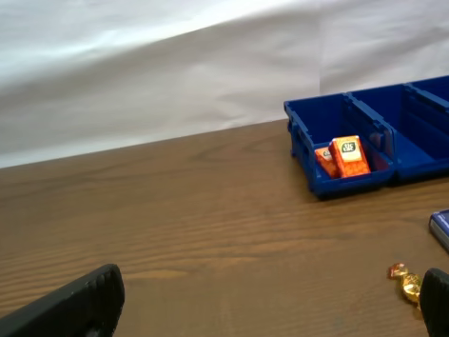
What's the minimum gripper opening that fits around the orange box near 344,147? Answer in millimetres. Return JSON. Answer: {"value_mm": 38}
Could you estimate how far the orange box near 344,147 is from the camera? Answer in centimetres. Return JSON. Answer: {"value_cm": 39.7}
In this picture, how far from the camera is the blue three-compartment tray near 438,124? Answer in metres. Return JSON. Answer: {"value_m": 0.417}
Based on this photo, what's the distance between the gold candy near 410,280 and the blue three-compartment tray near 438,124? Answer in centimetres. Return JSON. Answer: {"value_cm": 24.4}
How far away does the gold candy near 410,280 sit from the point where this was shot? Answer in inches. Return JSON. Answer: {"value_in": 10.6}
